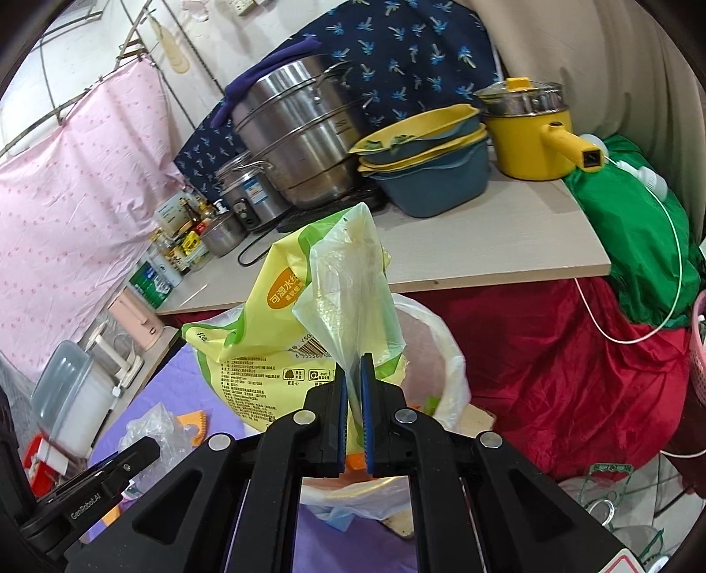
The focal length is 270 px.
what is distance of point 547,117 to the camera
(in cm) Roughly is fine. 27 centimetres
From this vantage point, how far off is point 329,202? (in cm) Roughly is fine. 57 centimetres
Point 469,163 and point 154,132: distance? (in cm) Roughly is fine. 140 centimetres
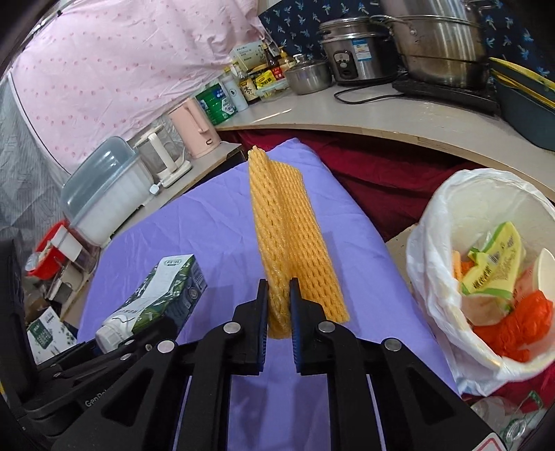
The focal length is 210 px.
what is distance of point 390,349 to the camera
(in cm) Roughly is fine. 6 centimetres
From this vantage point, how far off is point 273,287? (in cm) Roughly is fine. 12 centimetres
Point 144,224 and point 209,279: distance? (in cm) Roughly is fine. 35 centimetres
